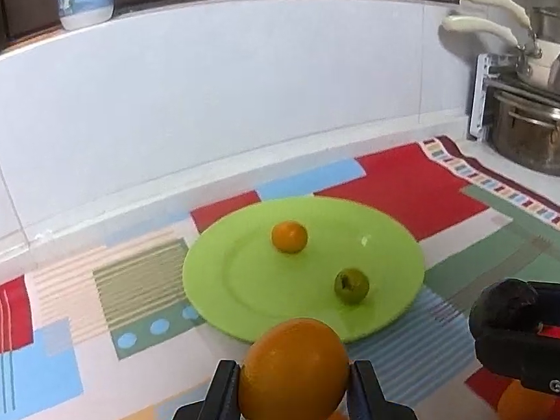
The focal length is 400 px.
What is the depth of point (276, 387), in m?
0.10
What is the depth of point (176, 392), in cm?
26.9
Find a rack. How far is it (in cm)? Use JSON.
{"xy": [494, 71], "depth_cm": 56.5}
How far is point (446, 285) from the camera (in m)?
0.35
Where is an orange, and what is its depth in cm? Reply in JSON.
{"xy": [296, 367], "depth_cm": 10.4}
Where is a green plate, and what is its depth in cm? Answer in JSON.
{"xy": [246, 287], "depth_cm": 35.1}
